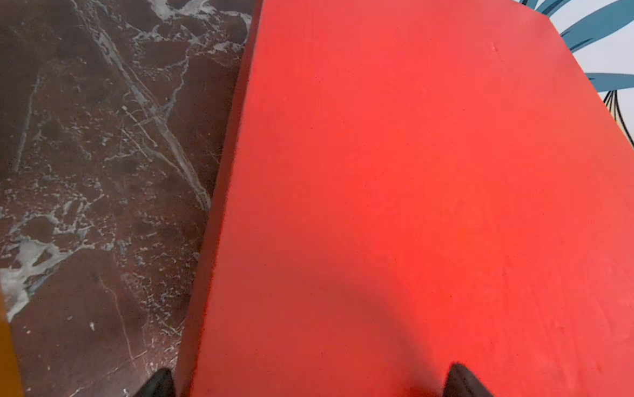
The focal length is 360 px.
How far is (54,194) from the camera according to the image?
0.234 m

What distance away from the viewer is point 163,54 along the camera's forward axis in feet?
0.958

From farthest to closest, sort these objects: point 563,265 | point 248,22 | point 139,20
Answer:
point 248,22
point 139,20
point 563,265

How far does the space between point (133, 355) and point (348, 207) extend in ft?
0.645

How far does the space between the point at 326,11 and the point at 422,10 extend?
77 millimetres

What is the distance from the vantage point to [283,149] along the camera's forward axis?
12.6 cm

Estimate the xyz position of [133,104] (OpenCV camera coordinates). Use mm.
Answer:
(-141, -68, 272)

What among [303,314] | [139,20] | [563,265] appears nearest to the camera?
[303,314]

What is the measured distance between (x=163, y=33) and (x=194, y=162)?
0.355 feet

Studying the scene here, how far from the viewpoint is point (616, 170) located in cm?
21.2

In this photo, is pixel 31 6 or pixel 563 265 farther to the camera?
pixel 31 6

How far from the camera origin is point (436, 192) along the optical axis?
145 millimetres

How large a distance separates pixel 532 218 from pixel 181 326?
0.224 metres

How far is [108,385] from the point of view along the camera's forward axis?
0.230 meters

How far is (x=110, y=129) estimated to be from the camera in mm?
260

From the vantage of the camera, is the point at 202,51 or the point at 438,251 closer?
the point at 438,251

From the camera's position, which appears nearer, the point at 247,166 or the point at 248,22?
the point at 247,166

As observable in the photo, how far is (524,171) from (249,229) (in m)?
0.139

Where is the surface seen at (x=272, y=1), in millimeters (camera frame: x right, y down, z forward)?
(-21, -88, 167)

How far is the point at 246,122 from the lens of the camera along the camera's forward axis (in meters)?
0.126

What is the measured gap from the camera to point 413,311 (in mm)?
114

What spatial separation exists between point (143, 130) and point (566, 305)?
0.275 m

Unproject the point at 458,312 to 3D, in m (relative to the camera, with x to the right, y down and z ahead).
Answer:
(0.045, 0.034, 0.120)
